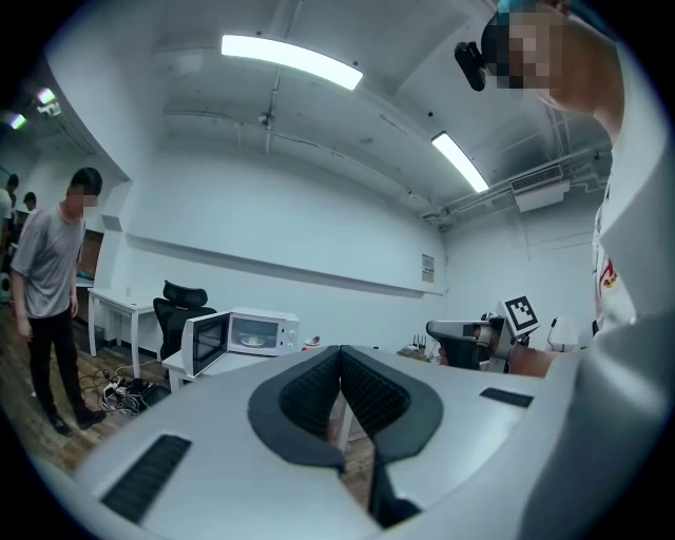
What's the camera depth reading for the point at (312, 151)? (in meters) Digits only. 1.97
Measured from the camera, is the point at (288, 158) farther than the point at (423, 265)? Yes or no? No
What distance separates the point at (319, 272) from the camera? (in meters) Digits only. 2.06
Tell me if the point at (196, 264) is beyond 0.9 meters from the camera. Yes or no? Yes
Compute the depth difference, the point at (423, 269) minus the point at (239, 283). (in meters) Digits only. 1.13
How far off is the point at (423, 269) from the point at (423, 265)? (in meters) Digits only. 0.08
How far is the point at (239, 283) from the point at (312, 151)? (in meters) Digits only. 2.06
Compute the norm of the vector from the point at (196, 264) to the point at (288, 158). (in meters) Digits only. 1.94
